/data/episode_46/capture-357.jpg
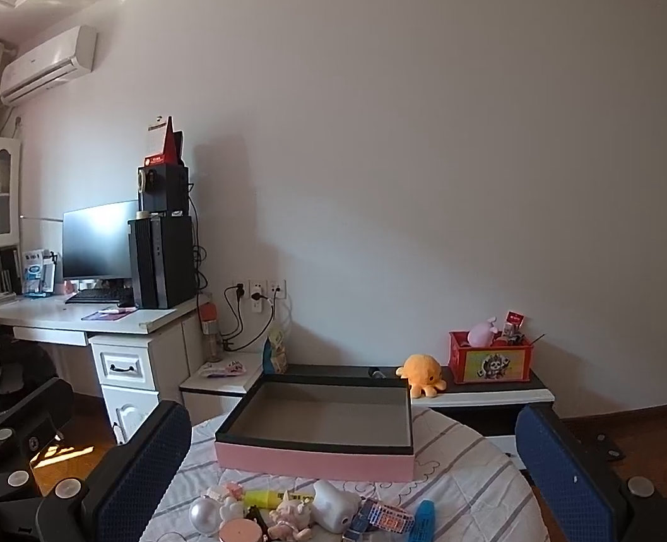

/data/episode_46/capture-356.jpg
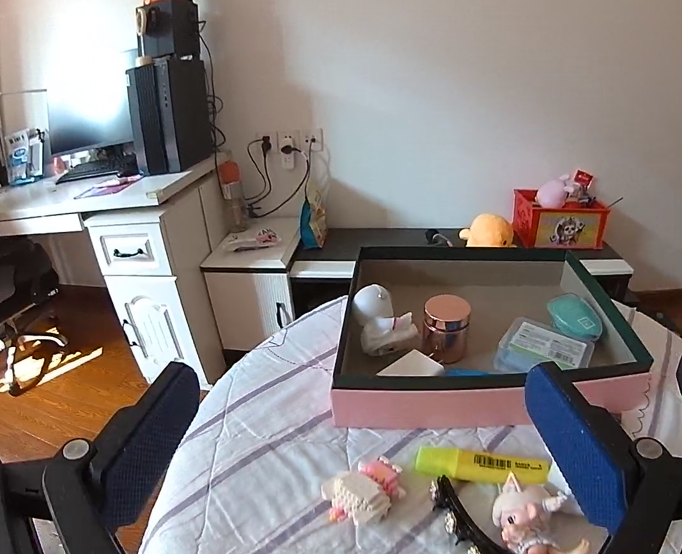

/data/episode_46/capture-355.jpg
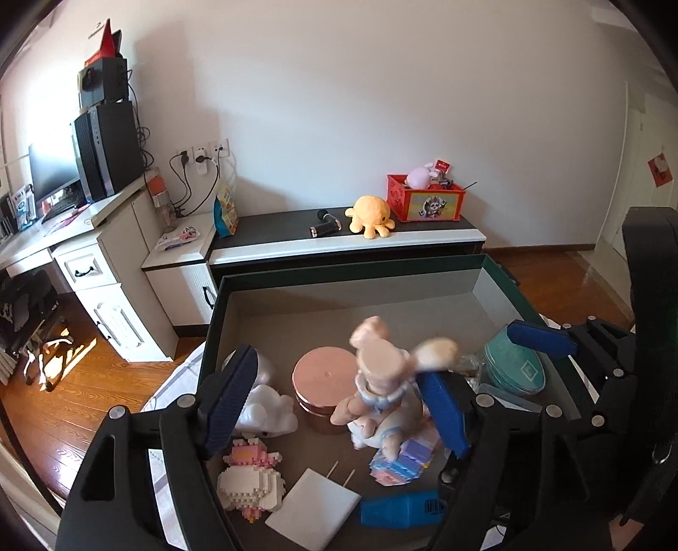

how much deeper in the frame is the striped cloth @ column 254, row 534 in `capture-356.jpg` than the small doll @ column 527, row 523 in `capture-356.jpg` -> Around 0.04 m
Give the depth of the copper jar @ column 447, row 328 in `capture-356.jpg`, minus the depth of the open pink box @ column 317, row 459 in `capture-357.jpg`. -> -0.13 m
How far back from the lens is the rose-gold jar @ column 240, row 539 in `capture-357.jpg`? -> Around 0.31 m
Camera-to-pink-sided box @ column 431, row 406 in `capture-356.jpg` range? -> Around 0.30 m
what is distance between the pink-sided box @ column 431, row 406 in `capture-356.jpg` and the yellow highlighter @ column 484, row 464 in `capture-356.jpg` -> Around 0.07 m
